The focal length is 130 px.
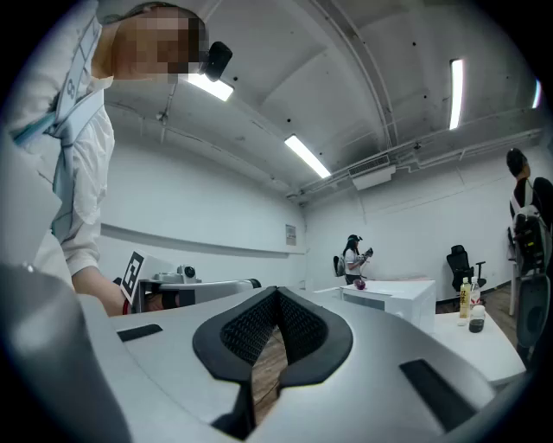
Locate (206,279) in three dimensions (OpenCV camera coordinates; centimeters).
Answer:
(-119.8, 95.1, 193.3)

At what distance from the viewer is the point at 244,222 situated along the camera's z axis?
8.614 ft

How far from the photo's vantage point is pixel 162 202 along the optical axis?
63.85 inches

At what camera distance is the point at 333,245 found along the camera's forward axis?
330.4 centimetres

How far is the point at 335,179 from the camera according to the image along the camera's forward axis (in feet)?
9.79

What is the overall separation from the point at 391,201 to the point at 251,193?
3.24 meters

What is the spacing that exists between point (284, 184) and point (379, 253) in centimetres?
271.7

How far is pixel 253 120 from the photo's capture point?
1.69 metres

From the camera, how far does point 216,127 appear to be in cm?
185.8

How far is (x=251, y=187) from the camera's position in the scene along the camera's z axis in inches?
115.53

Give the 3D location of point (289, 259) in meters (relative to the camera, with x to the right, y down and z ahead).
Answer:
(0.297, 0.969, 3.353)

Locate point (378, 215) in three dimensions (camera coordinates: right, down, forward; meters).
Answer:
(2.354, -0.167, 2.605)

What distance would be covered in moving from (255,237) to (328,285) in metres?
2.29

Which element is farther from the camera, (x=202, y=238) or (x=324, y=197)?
(x=324, y=197)

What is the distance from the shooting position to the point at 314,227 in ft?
12.47

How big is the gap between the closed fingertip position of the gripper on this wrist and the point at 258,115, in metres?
2.25

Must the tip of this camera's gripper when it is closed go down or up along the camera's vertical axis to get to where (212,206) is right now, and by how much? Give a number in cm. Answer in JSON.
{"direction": "up", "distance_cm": 33.8}

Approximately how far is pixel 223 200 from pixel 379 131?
10.861 ft

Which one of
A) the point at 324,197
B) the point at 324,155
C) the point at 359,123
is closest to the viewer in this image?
the point at 359,123

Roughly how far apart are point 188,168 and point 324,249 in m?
3.66

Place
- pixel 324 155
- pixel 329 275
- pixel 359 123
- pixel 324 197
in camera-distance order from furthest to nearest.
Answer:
pixel 324 197, pixel 329 275, pixel 324 155, pixel 359 123

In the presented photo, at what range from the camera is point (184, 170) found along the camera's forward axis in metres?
1.92

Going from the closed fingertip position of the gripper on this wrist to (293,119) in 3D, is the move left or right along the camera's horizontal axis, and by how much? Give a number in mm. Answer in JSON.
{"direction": "right", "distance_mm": 274}

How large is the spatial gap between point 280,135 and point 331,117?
96.4 cm

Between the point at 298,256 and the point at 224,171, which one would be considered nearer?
the point at 224,171

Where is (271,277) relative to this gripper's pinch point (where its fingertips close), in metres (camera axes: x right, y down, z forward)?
(-0.130, 1.208, 2.756)

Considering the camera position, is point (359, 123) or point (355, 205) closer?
point (359, 123)
